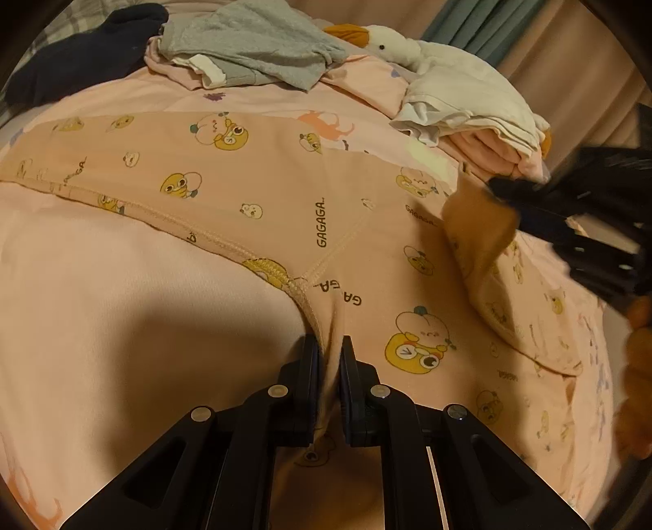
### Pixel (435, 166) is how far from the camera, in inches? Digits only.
10.8

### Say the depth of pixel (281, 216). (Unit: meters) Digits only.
0.141

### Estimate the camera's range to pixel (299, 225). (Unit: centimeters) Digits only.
14.3

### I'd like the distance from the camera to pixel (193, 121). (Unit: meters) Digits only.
0.151

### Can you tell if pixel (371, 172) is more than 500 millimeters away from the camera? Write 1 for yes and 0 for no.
0

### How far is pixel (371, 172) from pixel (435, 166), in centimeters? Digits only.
12.9

